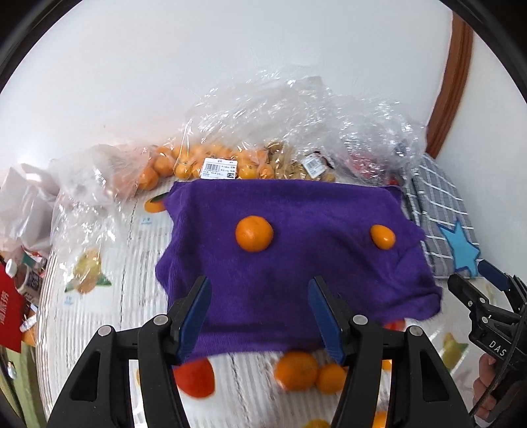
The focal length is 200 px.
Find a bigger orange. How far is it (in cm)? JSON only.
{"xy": [255, 232], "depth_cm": 22.5}
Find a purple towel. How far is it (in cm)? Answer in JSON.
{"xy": [259, 309], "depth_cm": 20.2}
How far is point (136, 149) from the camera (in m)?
0.28
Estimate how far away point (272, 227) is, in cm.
27.4
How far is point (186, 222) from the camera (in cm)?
22.9
